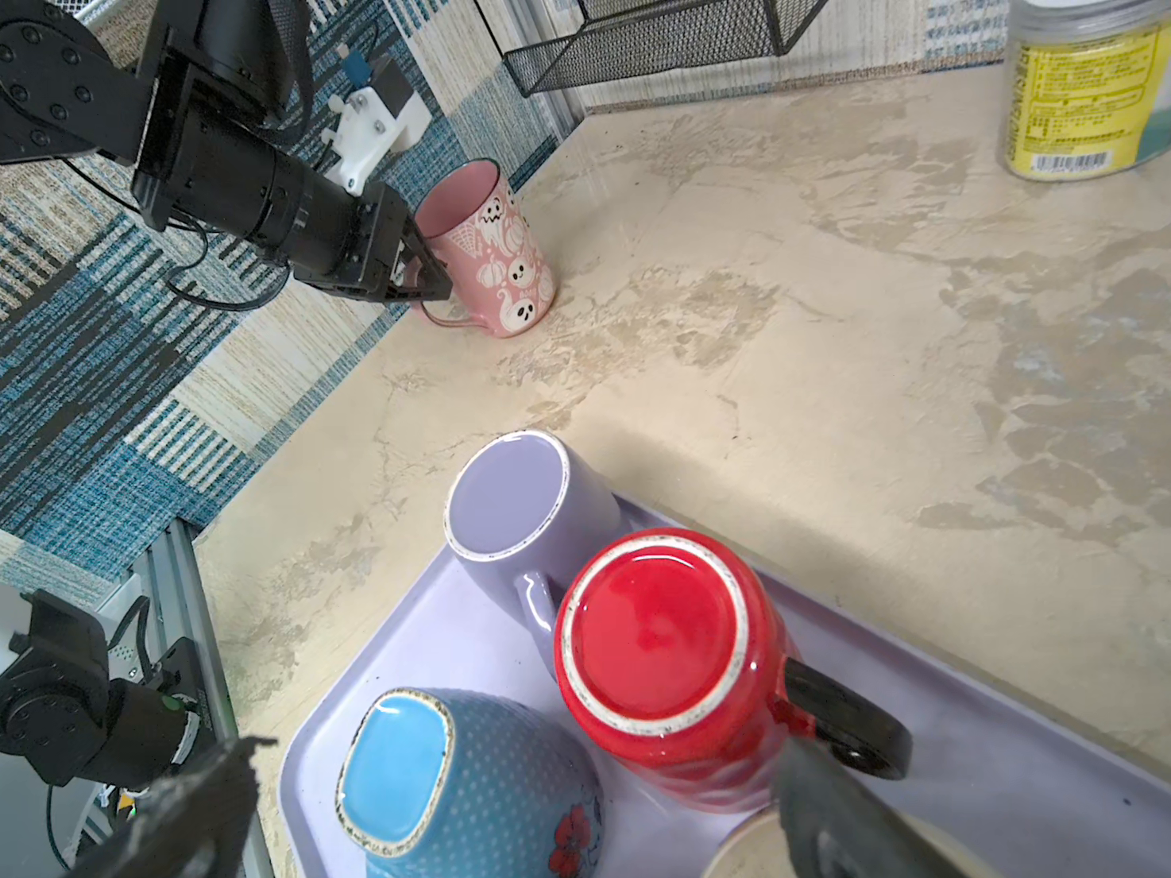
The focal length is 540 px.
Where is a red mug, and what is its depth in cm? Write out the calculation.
Location: (687, 683)
Edges: (638, 774), (786, 631)
Size in pixels = √((786 − 638)² + (774 − 631)²) = 206 px
Real size ≈ 6.7 cm
Distance from the camera = focal length × real size / size in pixels = 540 × 6.7 / 206 = 17.6 cm
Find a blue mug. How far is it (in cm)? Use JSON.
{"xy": [470, 786], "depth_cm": 18.8}
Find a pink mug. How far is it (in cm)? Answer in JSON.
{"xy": [470, 220], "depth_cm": 42.4}
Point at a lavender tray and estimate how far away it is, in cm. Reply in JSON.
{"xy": [1142, 872], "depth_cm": 16.4}
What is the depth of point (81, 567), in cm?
62.8
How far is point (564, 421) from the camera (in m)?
0.41
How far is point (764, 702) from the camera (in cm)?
17.2
